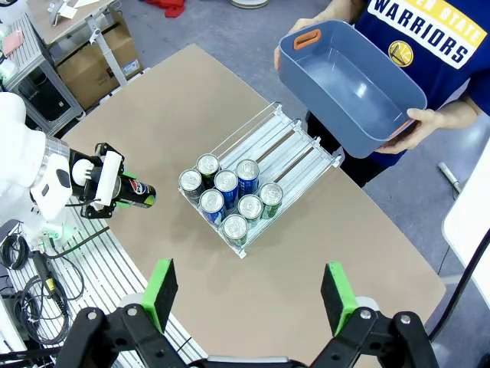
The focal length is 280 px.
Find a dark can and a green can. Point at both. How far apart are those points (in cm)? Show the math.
Dark can: pixel (247, 168), depth ~ 59.7 cm
Green can: pixel (271, 191), depth ~ 58.1 cm
Gap in the image plane ~ 7.0 cm
Depth gap = 59.7 - 58.1 = 1.6 cm
Straight-line distance = sqrt(gap in the image plane**2 + depth gap**2) = sqrt(7.0**2 + 1.6**2) = 7.2 cm
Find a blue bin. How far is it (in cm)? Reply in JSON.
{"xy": [357, 92], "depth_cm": 56.5}
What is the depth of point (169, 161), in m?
0.76
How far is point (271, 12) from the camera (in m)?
2.19
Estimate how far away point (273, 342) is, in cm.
60.4
